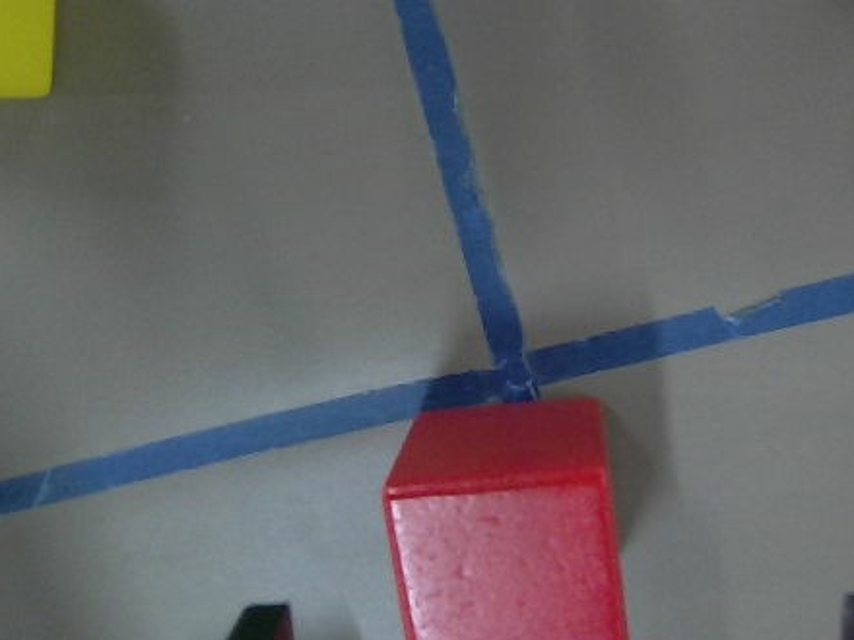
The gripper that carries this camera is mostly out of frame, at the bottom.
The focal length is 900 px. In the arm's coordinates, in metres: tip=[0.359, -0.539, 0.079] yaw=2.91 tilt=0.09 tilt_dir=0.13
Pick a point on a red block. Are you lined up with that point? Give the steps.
Red block: at (497, 493)
Where the gripper would land: (563, 537)
Offset right in the image ≈ -0.015 m
Offset up in the image ≈ 0.010 m
Image right, in the arm's axes = (cos(yaw), sin(yaw)) = (cos(2.91), sin(2.91)) = (-0.973, 0.230)
Image up, in the arm's axes = (-sin(yaw), cos(yaw)) = (-0.230, -0.973)
Move = offset right · image right + offset up · image up = -0.015 · (-0.973, 0.230) + 0.010 · (-0.230, -0.973) = (0.012, -0.013) m
Target = tip + move = (0.359, -0.539) + (0.012, -0.013) = (0.371, -0.552) m
Distance to move = √(0.012² + (-0.013)²) = 0.018 m
Lined up (within 0.02 m)? 0.018 < 0.02, so yes
